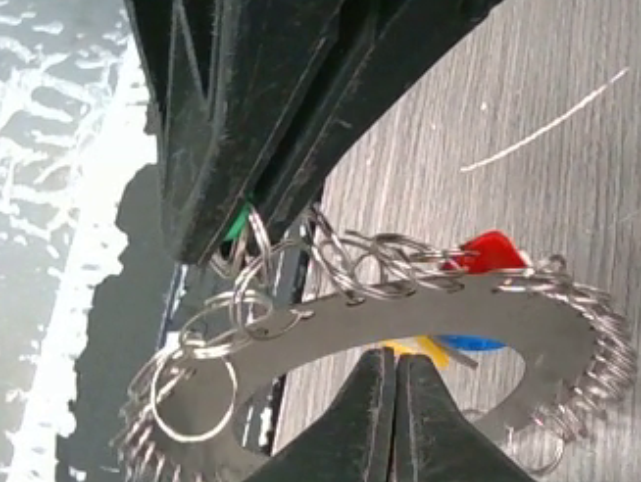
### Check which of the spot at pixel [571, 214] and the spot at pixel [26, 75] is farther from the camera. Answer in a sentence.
It's the spot at pixel [26, 75].

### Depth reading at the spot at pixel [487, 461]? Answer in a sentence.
The spot at pixel [487, 461] sits about 3.4 in away.

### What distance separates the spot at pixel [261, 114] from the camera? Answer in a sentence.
I'd say 4.9 in.

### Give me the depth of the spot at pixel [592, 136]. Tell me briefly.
Looks like 12.0 in.

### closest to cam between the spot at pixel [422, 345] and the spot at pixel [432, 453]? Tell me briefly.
The spot at pixel [432, 453], I think.

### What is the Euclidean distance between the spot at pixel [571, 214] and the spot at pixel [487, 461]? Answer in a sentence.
The distance is about 9.0 in.

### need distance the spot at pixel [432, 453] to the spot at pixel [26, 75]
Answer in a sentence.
That's roughly 16.5 in.

